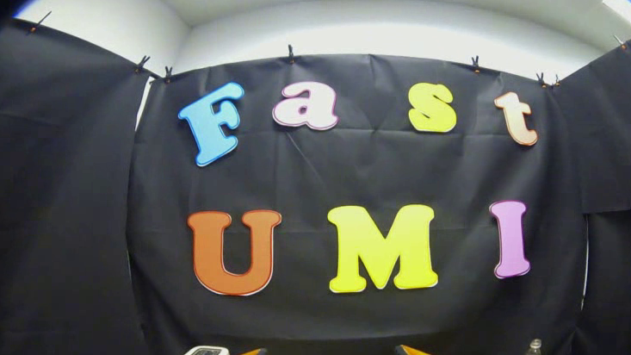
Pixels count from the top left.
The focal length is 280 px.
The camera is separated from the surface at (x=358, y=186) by 31.1 inches.
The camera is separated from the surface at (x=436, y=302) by 25.8 inches.
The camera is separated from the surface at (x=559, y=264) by 24.8 inches.
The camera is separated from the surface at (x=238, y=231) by 30.2 inches.
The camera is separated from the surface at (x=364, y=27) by 40.7 inches.
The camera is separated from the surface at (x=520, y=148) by 31.5 inches.
